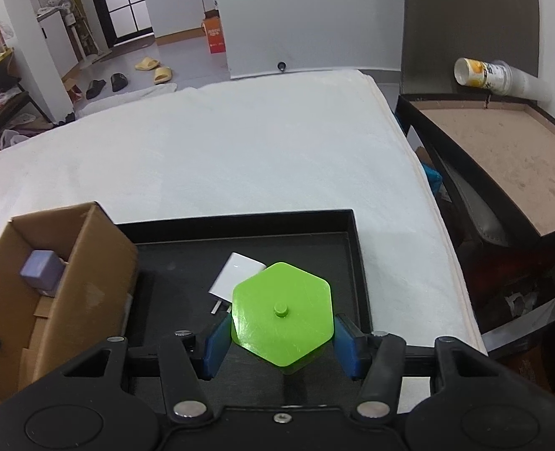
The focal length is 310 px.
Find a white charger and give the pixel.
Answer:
(233,276)

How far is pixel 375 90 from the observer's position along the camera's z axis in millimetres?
494

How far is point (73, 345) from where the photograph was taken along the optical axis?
0.611ft

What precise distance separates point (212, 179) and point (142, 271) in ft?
0.484

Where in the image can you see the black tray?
(362, 261)

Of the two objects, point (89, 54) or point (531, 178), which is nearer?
point (531, 178)

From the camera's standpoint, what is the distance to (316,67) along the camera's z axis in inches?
56.17

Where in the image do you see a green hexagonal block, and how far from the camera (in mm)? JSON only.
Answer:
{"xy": [282, 313], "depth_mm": 130}

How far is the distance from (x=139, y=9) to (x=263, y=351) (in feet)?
10.928

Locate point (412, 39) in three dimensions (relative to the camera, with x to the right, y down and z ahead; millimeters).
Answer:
(275, -391, 521)

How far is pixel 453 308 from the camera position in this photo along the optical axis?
0.245 metres

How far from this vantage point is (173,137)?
47.0cm

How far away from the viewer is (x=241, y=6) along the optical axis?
1.178 m

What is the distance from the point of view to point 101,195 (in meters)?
0.407

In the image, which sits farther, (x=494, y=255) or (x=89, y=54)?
(x=89, y=54)

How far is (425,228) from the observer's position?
304mm

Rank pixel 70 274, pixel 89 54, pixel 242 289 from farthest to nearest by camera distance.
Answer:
1. pixel 89 54
2. pixel 70 274
3. pixel 242 289

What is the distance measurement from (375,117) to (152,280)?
381 mm

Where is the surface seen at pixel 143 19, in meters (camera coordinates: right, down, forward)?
(-1.307, -2.042, 2.360)

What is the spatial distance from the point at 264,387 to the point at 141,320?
0.448ft
